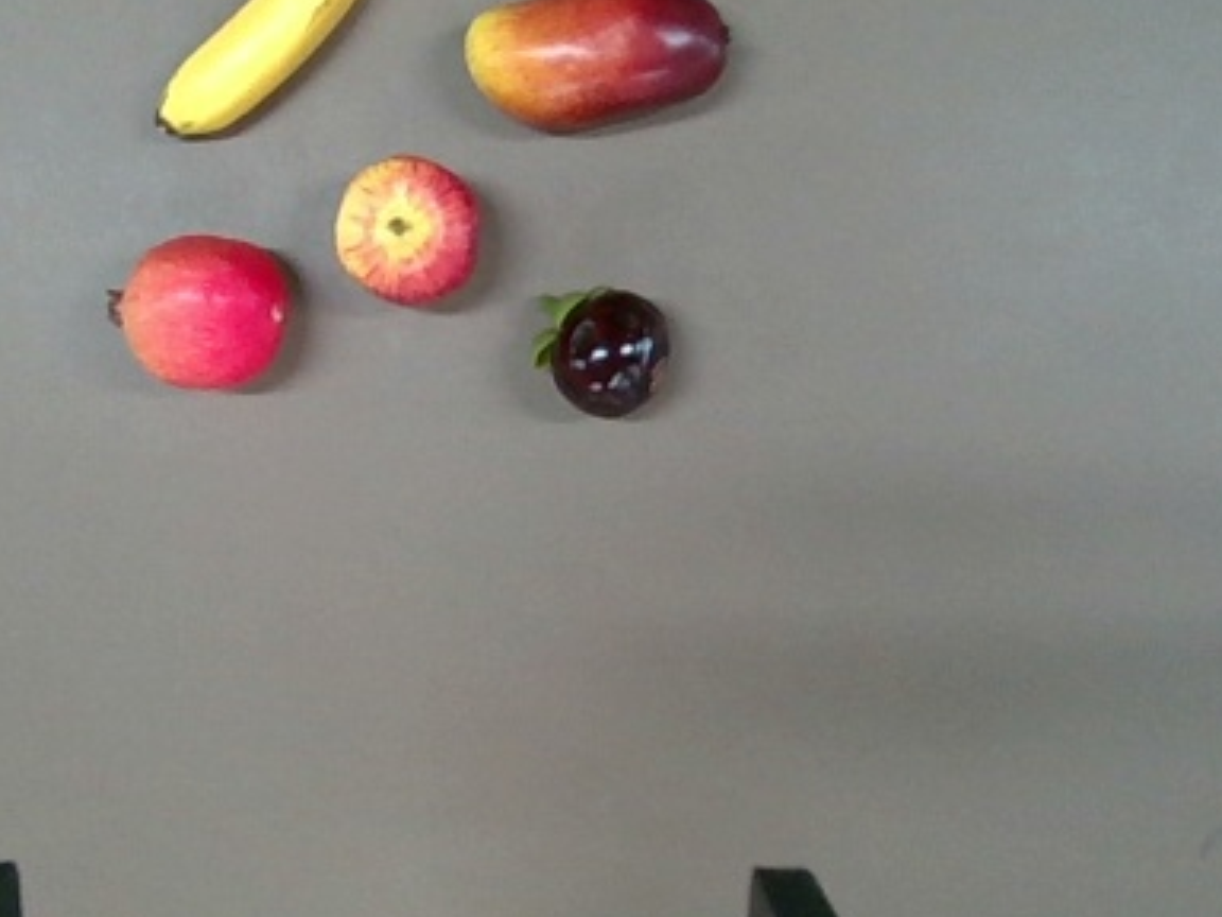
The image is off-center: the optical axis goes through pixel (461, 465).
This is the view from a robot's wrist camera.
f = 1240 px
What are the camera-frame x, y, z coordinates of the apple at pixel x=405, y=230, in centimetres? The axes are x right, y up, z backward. (-2.6, 10.8, -56.8)
